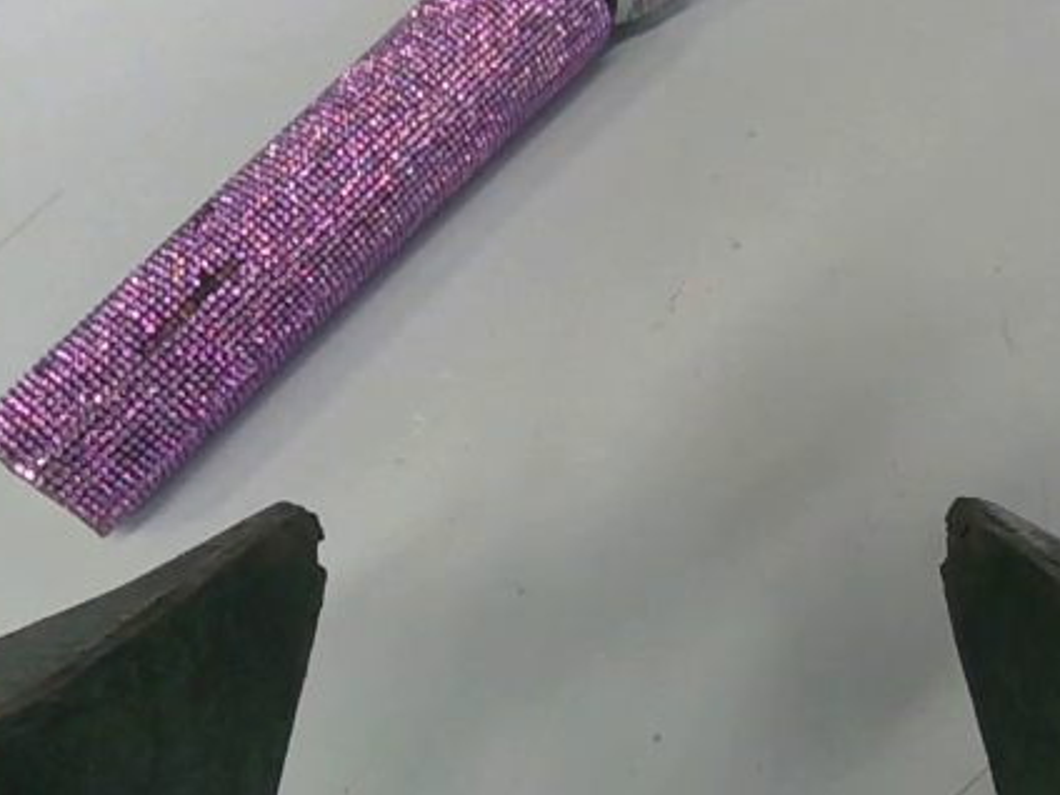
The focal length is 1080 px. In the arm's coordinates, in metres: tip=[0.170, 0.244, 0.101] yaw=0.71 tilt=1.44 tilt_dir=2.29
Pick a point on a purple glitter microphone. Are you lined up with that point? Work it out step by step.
Purple glitter microphone: pixel (128, 396)
Where the gripper would land if lowered straight down: (648, 707)
Gap right in the image ≈ -0.109 m
Gap up in the image ≈ 0.056 m
Image right, in the arm's axes = (cos(yaw), sin(yaw)) = (cos(0.71), sin(0.71)) = (0.758, 0.652)
Image up, in the arm's axes = (-sin(yaw), cos(yaw)) = (-0.652, 0.758)
Move = gap right * image right + gap up * image up = -0.109 * (0.758, 0.652) + 0.056 * (-0.652, 0.758) = (-0.119, -0.029) m
New position = tip + move = (0.170, 0.244) + (-0.119, -0.029) = (0.051, 0.215) m
Distance to move = sqrt((-0.119)^2 + (-0.029)^2) = 0.122 m
Lined up (within 0.02 m)? 0.122 >= 0.02, so no
